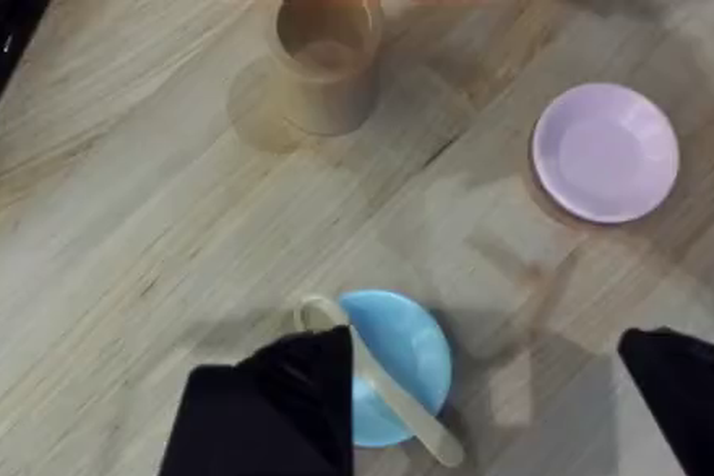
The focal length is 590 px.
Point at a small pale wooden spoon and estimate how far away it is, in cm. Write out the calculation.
Location: (320, 315)
Opposite edges: (301, 301), (465, 454)
Size in pixels = sqrt((465 - 301)^2 + (454 - 301)^2) = 224 px
Actual size: about 10.9 cm
Depth = focal length * actual size / size in pixels = 590 * 10.9 / 224 = 28.7 cm
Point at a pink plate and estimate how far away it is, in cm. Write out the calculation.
Location: (606, 148)
Opposite edges: (554, 101), (657, 204)
Size in pixels = sqrt((657 - 554)^2 + (204 - 101)^2) = 146 px
Actual size: about 7.9 cm
Depth = focal length * actual size / size in pixels = 590 * 7.9 / 146 = 31.9 cm
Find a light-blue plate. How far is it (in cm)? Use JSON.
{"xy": [396, 325], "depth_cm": 30.6}
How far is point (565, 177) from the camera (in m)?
0.324
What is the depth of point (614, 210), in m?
0.317
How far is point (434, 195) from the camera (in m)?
0.326
